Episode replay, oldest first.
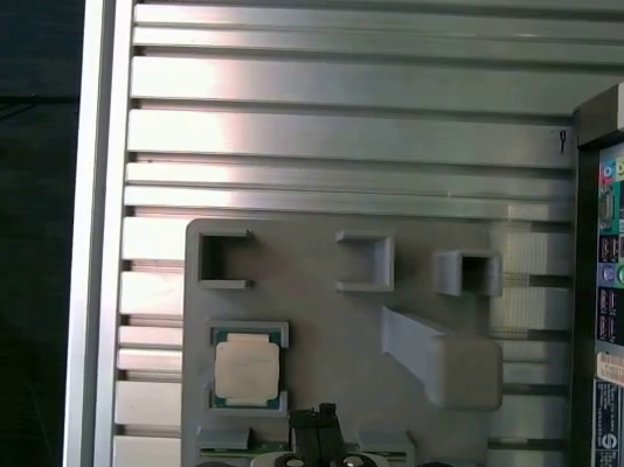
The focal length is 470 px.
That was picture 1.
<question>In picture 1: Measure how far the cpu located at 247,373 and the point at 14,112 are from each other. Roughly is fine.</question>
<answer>43 inches</answer>
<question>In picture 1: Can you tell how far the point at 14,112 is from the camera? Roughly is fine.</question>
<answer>42 inches</answer>
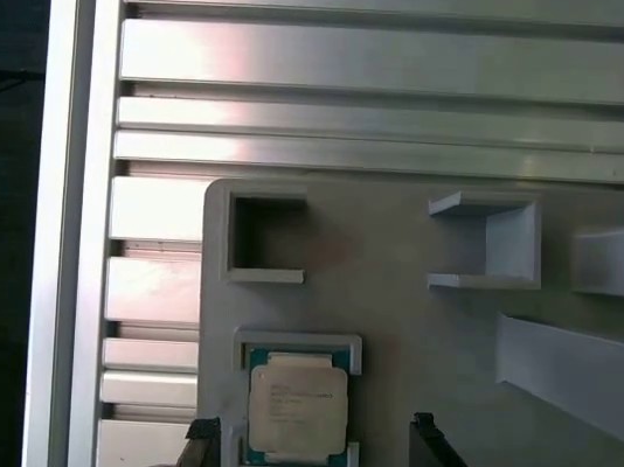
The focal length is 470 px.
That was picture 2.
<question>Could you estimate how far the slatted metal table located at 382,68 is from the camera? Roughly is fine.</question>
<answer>9 inches</answer>
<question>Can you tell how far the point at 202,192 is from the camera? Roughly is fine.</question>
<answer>9 inches</answer>
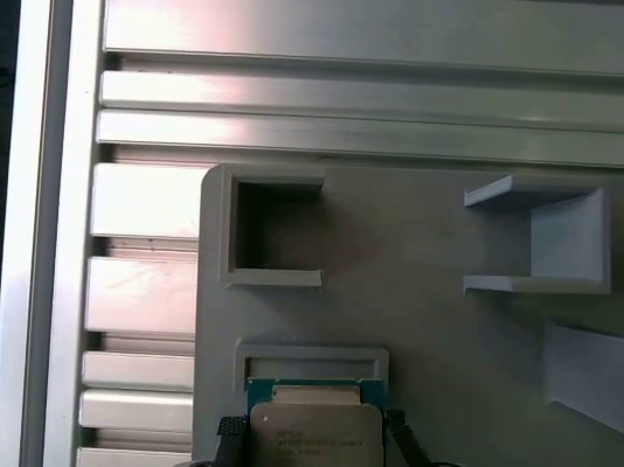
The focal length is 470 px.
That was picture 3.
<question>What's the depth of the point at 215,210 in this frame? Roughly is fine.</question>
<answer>7 inches</answer>
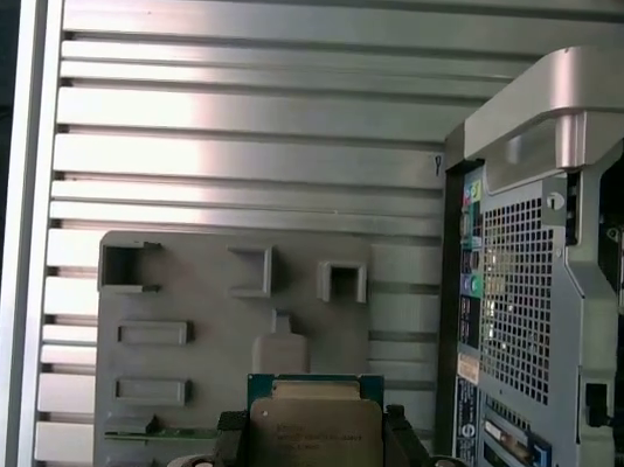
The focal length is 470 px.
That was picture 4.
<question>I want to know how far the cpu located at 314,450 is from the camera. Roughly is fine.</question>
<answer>6 inches</answer>
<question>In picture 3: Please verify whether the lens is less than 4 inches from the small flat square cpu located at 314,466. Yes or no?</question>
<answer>no</answer>
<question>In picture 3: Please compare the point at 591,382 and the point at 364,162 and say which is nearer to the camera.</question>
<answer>the point at 591,382</answer>
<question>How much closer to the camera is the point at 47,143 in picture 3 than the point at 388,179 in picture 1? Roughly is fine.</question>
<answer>6 inches</answer>
